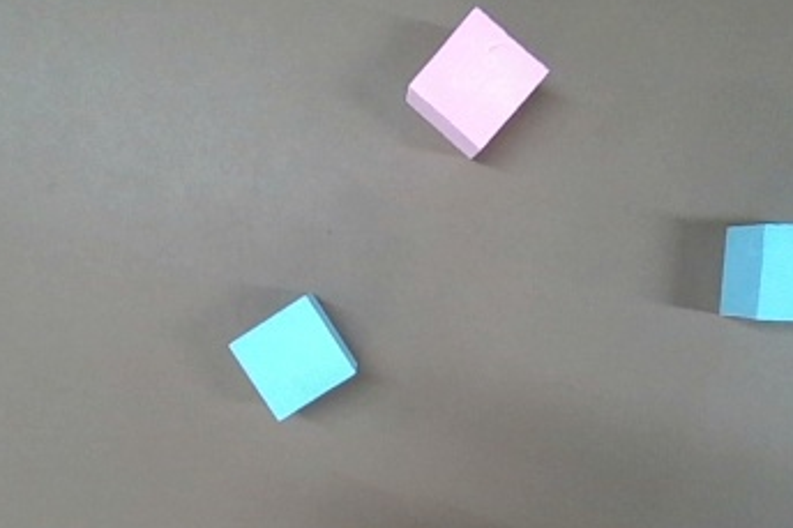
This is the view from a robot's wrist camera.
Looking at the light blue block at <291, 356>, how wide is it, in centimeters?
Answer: Something like 6 centimeters.
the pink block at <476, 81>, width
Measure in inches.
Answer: About 3 inches, judging by the image.
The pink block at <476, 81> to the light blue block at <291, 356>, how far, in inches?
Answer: approx 8 inches
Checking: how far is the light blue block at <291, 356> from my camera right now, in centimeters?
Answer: I'd estimate 58 centimeters.
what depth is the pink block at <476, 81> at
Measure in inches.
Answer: The camera is 22 inches from the pink block at <476, 81>.
